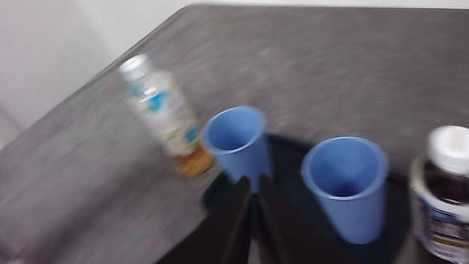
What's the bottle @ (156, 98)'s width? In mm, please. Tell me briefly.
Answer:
The width of the bottle @ (156, 98) is 63 millimeters.
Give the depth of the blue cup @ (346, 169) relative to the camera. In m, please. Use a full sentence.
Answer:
The blue cup @ (346, 169) has a depth from the camera of 0.43 meters.
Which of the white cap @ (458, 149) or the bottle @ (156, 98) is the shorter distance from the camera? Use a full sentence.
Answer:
Between the white cap @ (458, 149) and the bottle @ (156, 98), the one that comes first in depth is the white cap.
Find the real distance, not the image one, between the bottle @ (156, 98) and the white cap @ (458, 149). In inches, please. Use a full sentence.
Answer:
The distance of the bottle @ (156, 98) from the white cap @ (458, 149) is about 14 inches.
